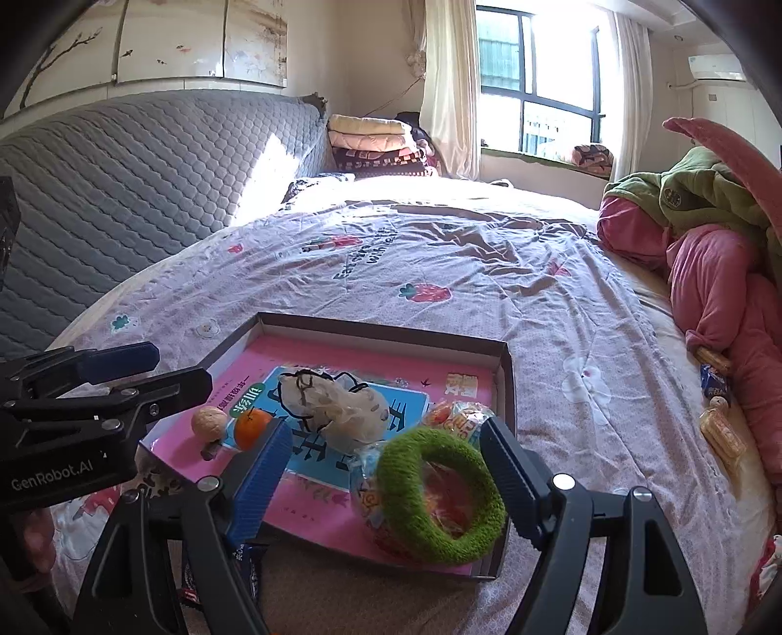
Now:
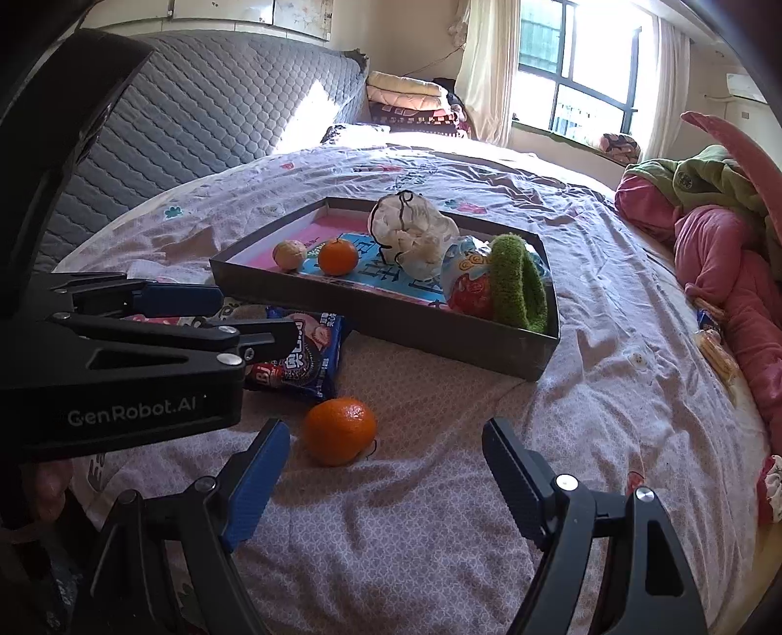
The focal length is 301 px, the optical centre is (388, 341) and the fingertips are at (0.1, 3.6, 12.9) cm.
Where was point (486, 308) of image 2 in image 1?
[400, 544]
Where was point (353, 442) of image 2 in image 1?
out of view
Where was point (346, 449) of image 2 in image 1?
out of view
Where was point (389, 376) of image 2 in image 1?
[308, 604]
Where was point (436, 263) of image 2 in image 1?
[363, 442]
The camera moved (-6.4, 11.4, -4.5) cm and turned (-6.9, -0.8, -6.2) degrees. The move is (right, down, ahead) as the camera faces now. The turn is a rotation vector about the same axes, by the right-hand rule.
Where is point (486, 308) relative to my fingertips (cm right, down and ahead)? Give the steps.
In image 1: (400, 544)
Lens distortion: too large to triangulate
Estimated depth: about 19.0 cm
Right of the camera: about 6.5 cm
Down from the camera: about -2.2 cm
Offset = (right, down, depth) - fingertips = (6.5, -2.2, 19.0) - (0.1, 3.6, 12.9) = (6.4, -5.8, 6.1) cm
Would the fingertips close on that exact spot? no
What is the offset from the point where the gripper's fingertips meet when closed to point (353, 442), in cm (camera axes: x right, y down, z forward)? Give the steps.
In image 1: out of view, so can't triangulate
Estimated depth: about 14.2 cm
Right of the camera: about -1.7 cm
Down from the camera: about 5.0 cm
Offset = (right, down, depth) - fingertips = (-1.7, 5.0, 14.2) - (0.1, 3.6, 12.9) = (-1.8, 1.4, 1.3) cm
Would the fingertips close on that exact spot? maybe
